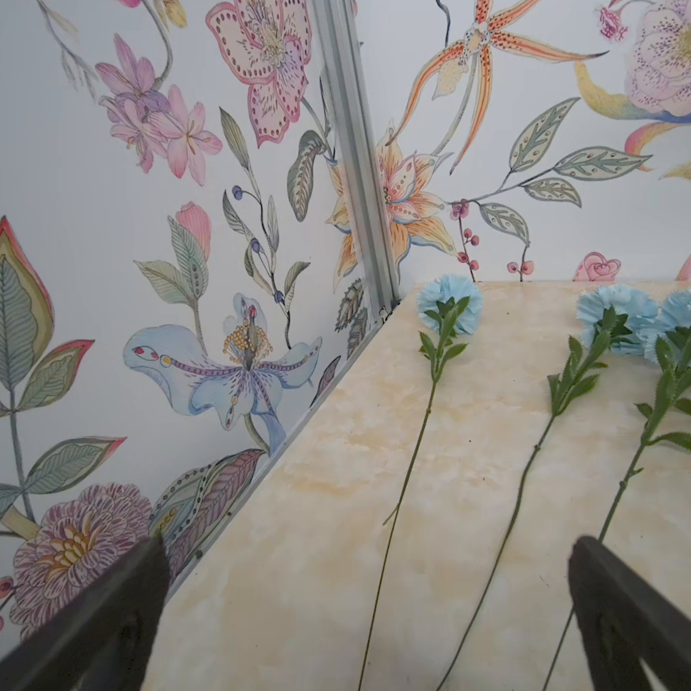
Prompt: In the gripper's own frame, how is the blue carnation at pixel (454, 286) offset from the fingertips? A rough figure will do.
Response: Right 9 centimeters, then down 7 centimeters, then forward 35 centimeters.

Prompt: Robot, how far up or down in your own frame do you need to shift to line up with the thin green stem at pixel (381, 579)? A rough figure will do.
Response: Down 14 centimeters.

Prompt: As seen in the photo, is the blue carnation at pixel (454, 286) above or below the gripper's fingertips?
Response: Above.

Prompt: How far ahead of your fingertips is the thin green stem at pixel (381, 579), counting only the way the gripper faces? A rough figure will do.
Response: 9 centimeters.

